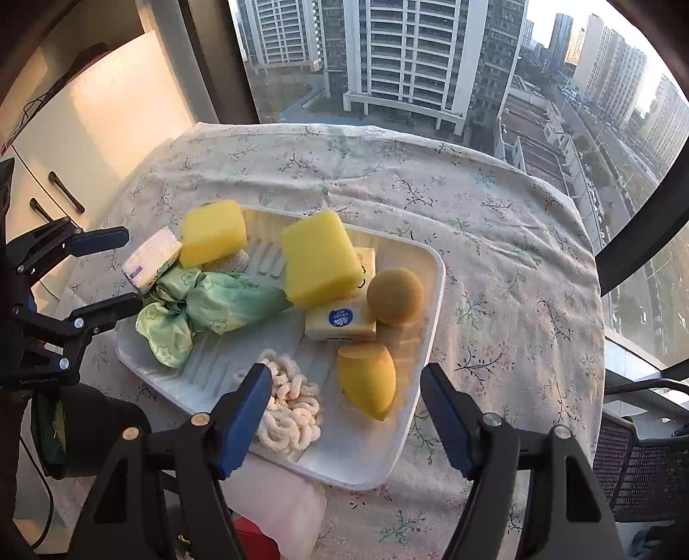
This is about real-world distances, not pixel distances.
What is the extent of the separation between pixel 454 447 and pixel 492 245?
24.0 cm

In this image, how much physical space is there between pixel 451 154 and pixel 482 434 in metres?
0.355

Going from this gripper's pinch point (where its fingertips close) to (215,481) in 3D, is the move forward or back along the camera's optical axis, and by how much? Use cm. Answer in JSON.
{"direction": "back", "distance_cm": 7.8}

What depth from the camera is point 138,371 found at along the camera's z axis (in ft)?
0.579

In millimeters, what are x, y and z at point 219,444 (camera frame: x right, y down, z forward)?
(-37, 43, 63)

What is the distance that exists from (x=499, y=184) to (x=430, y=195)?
4.47 inches

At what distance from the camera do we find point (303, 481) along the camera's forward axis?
14.2cm

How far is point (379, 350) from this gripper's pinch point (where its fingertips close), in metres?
0.054

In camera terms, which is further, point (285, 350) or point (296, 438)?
point (285, 350)

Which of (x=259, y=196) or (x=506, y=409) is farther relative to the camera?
(x=259, y=196)

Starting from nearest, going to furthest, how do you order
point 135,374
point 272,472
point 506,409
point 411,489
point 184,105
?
point 272,472
point 411,489
point 506,409
point 135,374
point 184,105

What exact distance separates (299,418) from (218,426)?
0.092 metres

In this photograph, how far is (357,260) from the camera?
18.6 centimetres

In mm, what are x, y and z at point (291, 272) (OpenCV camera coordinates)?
(-39, -19, 188)

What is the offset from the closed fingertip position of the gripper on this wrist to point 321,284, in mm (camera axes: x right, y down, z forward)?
(-17, -46, 51)

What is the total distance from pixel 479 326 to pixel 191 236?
0.262 m

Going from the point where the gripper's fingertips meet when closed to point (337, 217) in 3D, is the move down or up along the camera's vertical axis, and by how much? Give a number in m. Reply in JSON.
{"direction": "up", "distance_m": 0.101}

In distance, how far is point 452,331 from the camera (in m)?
0.212

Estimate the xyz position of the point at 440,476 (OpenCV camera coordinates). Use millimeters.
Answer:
(75, 139, 164)

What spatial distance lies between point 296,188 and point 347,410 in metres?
0.242

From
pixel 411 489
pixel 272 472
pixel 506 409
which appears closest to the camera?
pixel 272 472

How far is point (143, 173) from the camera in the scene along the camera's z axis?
0.359 metres

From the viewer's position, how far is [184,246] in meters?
0.185

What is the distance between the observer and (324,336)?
0.198m

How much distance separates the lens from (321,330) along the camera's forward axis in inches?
7.57

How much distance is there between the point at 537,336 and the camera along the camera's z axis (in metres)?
0.204

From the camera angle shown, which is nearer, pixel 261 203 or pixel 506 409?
pixel 506 409
